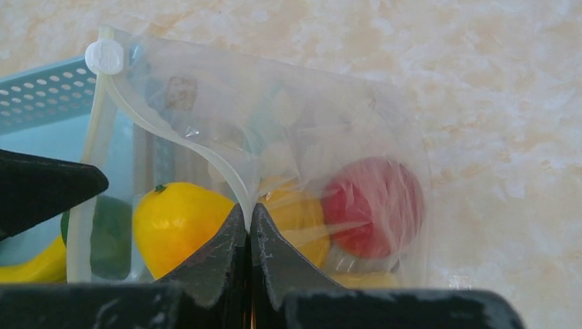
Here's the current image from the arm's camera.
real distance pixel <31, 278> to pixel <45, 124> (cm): 18.3
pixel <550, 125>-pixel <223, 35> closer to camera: pixel <550, 125>
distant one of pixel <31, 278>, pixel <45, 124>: pixel <45, 124>
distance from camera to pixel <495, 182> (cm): 31.5
